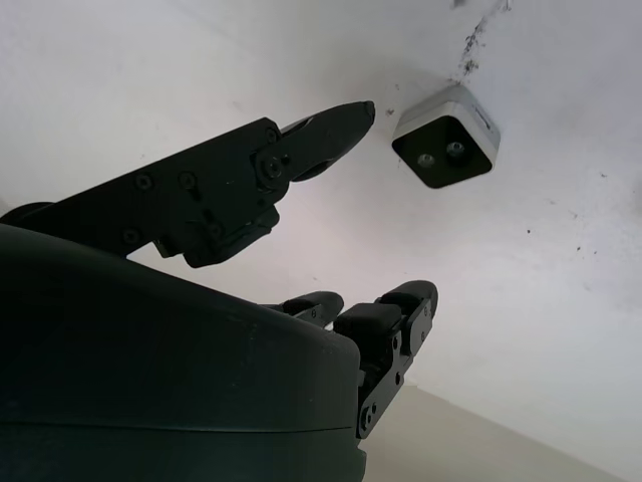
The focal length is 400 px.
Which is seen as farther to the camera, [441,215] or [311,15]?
[441,215]

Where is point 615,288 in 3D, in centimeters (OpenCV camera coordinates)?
(20.0, 3.3, 27.2)

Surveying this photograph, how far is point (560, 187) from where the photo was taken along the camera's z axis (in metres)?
0.22

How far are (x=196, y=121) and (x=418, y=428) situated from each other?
0.76 m

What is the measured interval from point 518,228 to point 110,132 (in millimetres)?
363

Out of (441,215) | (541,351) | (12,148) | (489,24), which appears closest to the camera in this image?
(489,24)

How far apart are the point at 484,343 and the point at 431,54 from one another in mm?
344

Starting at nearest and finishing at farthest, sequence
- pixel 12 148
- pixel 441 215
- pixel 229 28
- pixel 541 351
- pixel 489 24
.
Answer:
pixel 489 24 → pixel 229 28 → pixel 441 215 → pixel 541 351 → pixel 12 148

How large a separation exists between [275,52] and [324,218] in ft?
0.51

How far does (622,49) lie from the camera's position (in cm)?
15.4

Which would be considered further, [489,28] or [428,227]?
[428,227]

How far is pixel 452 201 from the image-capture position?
265 millimetres

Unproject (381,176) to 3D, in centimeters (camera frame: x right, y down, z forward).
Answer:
(3.6, -4.5, 27.2)

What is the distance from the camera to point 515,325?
0.38m

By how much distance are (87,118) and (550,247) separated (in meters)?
0.41

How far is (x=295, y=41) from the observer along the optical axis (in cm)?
21.1

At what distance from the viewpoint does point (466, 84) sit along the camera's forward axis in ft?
0.63

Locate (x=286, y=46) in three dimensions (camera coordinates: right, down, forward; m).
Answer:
(-0.023, -0.107, 0.216)

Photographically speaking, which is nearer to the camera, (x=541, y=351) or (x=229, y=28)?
(x=229, y=28)

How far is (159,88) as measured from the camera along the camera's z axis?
29.0 cm

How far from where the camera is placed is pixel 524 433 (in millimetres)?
682

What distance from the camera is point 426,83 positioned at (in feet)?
0.66

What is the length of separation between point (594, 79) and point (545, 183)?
6.7cm
